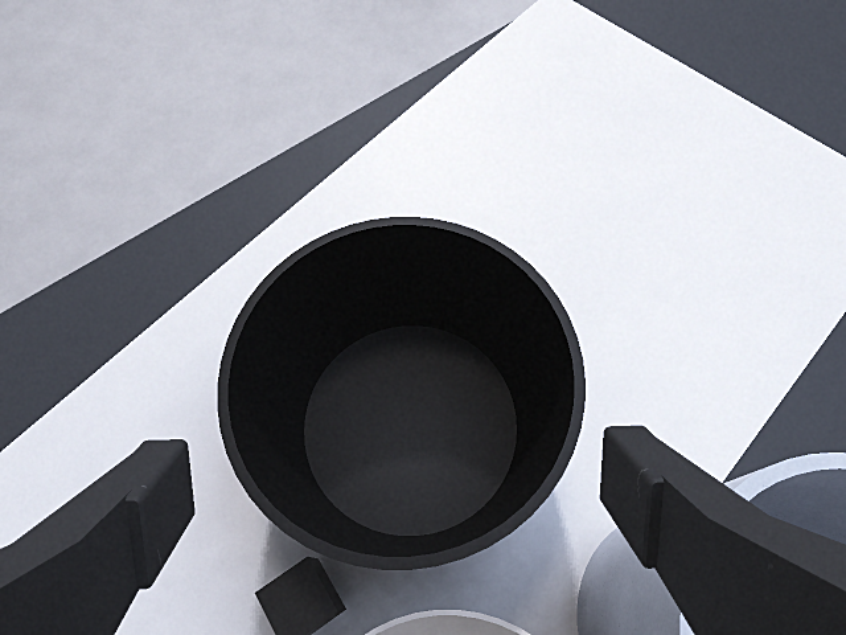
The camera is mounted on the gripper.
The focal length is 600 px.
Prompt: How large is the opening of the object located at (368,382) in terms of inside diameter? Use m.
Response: Around 0.11 m

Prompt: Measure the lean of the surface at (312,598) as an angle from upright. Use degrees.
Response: Around 90 degrees

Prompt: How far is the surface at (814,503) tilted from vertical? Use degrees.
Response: Around 0 degrees

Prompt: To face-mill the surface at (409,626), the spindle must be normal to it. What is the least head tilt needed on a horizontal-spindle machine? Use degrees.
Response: Around 24 degrees

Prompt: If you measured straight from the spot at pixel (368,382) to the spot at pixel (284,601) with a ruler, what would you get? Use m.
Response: Around 0.09 m

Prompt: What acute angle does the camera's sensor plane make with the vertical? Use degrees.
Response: Around 66 degrees

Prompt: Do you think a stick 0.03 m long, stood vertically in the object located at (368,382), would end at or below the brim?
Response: Yes

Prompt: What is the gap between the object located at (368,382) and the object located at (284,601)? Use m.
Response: Around 0.01 m

